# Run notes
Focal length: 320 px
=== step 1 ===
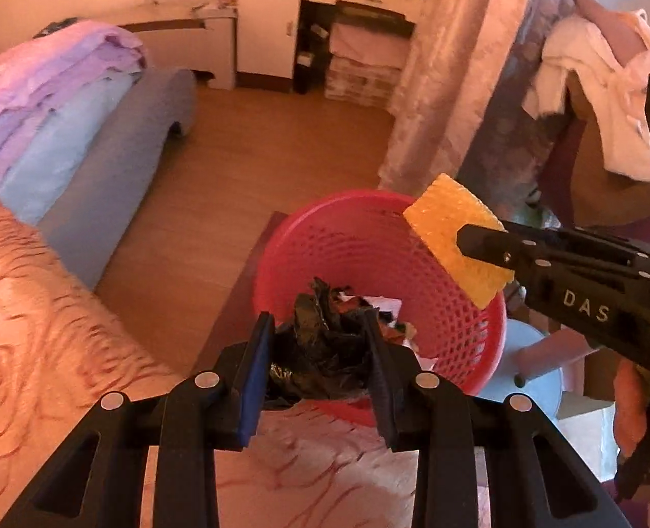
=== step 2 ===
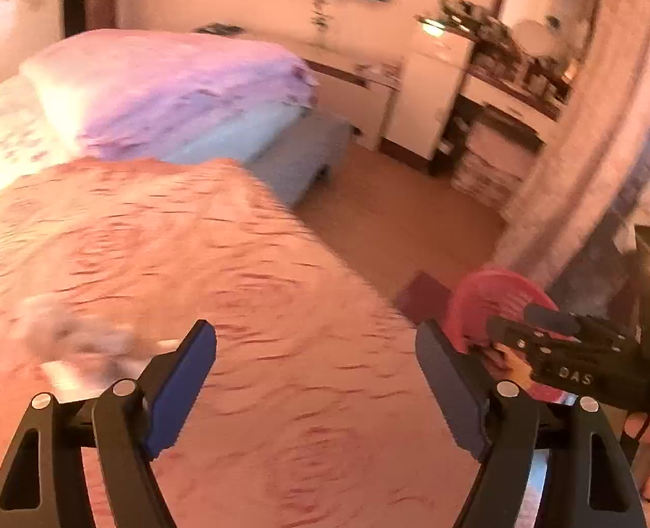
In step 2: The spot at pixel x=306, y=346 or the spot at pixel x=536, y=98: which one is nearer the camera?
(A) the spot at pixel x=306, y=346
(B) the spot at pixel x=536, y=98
(A)
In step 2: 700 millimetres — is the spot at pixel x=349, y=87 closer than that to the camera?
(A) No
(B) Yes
(A)
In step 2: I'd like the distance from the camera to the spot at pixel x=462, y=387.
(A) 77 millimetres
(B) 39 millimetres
(A)
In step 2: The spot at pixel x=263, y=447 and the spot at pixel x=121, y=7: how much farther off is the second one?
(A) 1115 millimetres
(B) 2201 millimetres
(B)
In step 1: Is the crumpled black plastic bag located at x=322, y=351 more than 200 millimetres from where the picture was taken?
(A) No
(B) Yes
(A)
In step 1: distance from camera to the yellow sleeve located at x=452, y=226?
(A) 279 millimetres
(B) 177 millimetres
(B)
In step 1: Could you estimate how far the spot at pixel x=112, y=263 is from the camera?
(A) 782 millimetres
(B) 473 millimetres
(A)
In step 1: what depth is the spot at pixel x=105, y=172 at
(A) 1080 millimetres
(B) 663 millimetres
(B)
